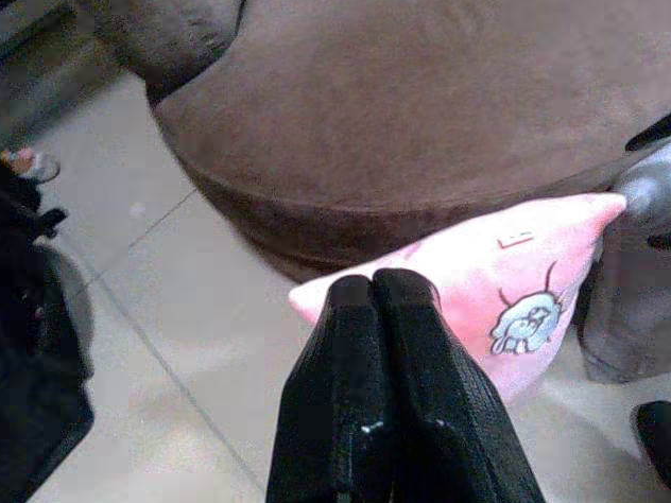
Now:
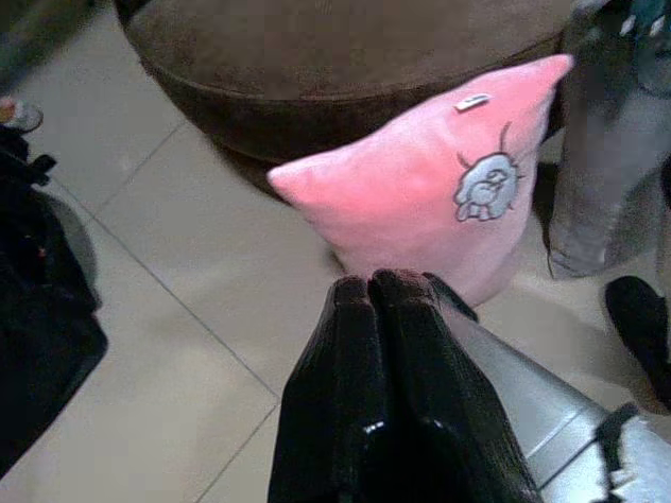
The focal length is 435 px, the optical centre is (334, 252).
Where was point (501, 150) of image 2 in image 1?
[546, 289]
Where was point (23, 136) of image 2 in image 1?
[37, 186]
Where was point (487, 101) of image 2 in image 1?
[534, 238]
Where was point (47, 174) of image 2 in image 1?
[55, 227]
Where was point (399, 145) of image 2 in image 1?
[436, 277]
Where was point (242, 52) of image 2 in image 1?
[271, 152]
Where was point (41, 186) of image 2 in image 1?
[48, 239]
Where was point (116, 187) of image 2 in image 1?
[124, 248]
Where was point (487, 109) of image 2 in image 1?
[533, 247]
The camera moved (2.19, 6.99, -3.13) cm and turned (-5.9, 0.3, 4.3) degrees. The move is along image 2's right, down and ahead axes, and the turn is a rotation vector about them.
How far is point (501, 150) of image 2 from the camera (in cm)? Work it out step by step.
Match in image 1: (546, 289)
Lens distortion: small
Corrected for the turn = (546, 289) rotated by (5.9, -0.3, -4.3) degrees = (543, 228)
Disparity in y = 228 − 150 = 78 px
Pixels from centre = 228 − 252 = -24 px
Depth = (focal length × move down − pixels from centre × move ahead) ÷ disparity = (435 × 6.99 − (-24) × (-3.13)) ÷ 78 = (3040.65 − 75.12) ÷ 78 = 2965.53 ÷ 78 = 38.0 cm
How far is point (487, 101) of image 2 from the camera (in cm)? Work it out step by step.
Match in image 1: (534, 238)
Lens distortion: small
Corrected for the turn = (534, 238) rotated by (5.9, -0.3, -4.3) degrees = (530, 178)
Disparity in y = 178 − 101 = 77 px
Pixels from centre = 178 − 252 = -74 px
Depth = (focal length × move down − pixels from centre × move ahead) ÷ disparity = (435 × 6.99 − (-74) × (-3.13)) ÷ 77 = (3040.65 − 231.62) ÷ 77 = 2809.03 ÷ 77 = 36.5 cm
